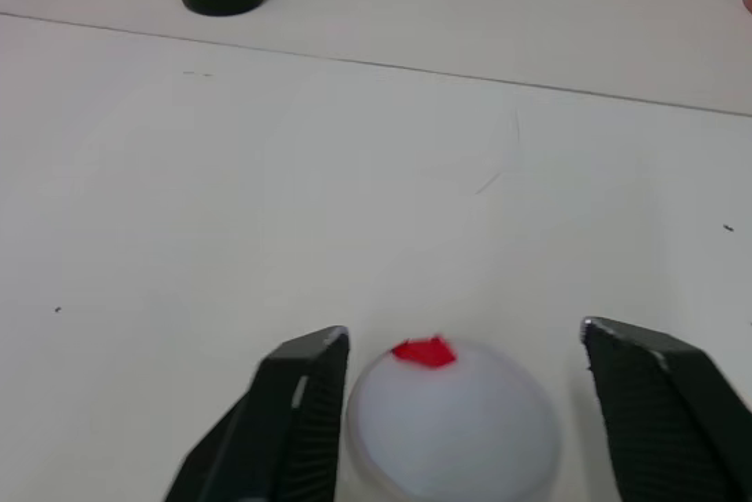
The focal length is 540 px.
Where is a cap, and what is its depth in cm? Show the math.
Location: (449, 442)
Edge pixels: (347, 437), (559, 463)
Size in the image = √((559 - 347)² + (463 - 437)²) = 214 px
Physical size ≈ 3.6 cm
Distance from the camera = focal length × physical size / size in the image = 540 × 3.6 / 214 = 9.1 cm
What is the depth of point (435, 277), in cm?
14.1
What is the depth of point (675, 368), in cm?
7.2
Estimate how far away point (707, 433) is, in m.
0.063
